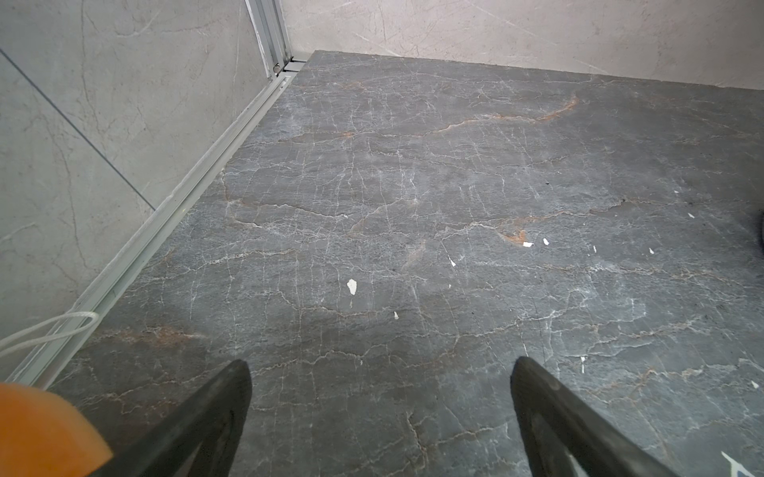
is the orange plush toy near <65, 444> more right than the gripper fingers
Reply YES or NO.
NO

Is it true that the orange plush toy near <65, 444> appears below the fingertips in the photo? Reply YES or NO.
YES

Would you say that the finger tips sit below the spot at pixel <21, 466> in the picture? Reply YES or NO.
NO

